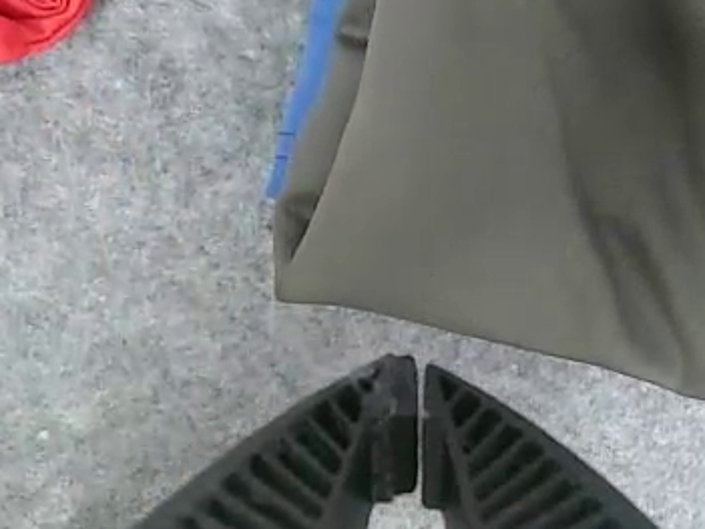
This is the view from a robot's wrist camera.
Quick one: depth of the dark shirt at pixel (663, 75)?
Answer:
20.5 centimetres
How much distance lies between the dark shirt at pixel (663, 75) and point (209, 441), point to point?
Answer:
16.6 centimetres
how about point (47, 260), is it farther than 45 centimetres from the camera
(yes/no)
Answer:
no
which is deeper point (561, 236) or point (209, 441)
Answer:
point (209, 441)
